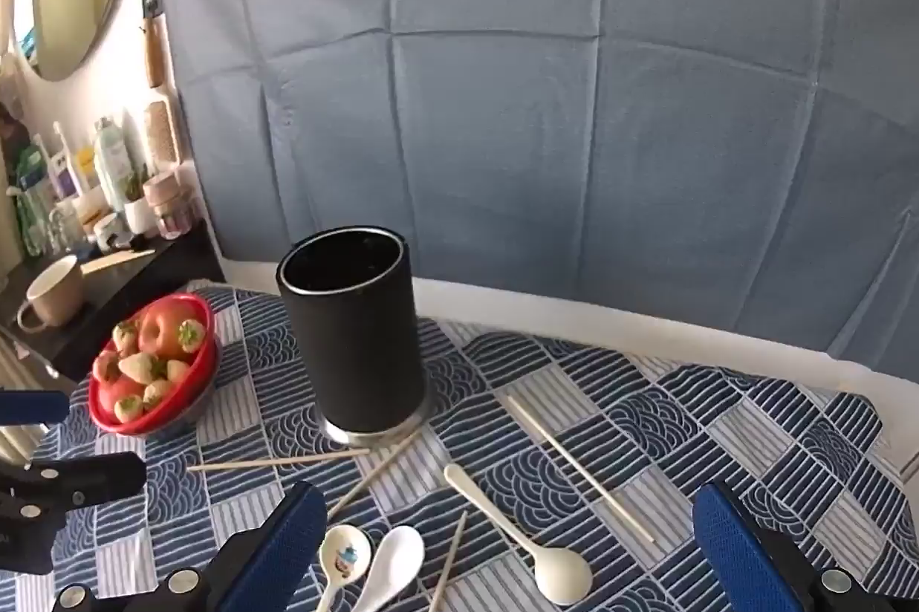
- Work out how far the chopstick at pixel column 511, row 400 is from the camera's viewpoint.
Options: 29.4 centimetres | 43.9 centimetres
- 43.9 centimetres
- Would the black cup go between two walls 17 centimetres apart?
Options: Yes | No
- Yes
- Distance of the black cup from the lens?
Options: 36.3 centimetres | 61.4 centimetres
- 36.3 centimetres
